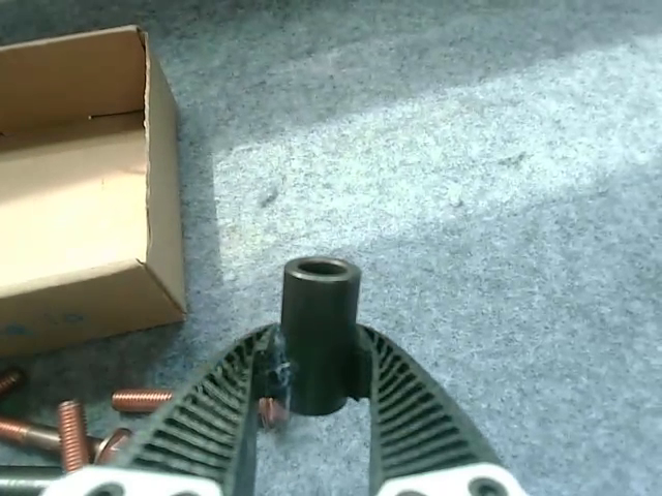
Quick sanity check: the loose bolts seen at 139,400 more than 9 centimetres out from the camera? (yes/no)
Yes
What distance separates the black sleeve seen at 320,309 from the loose bolts seen at 139,400? In cm, please. Tell me briefly.
~12.3 centimetres
Between the spot at pixel 380,107 and the black sleeve seen at 320,309, which is nearer the lens? Tell me briefly.
The black sleeve seen at 320,309, I think.
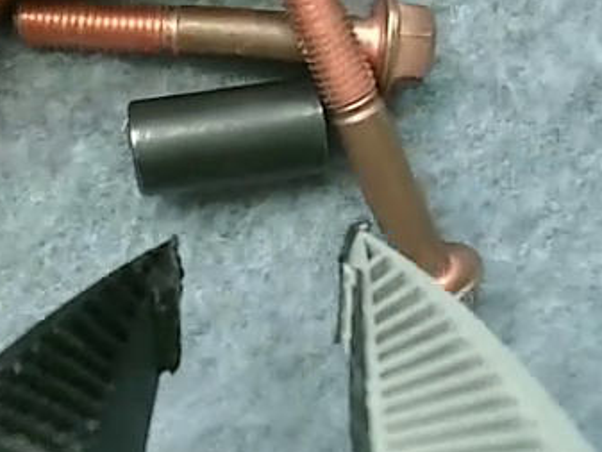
Quick sanity check: the spot at pixel 467,159 more than 7 centimetres out from the camera? (yes/no)
Yes
What distance separates the sleeve seen at 229,134 from the spot at pixel 275,36? In cm, please. Tell me briefly.
~2.0 centimetres
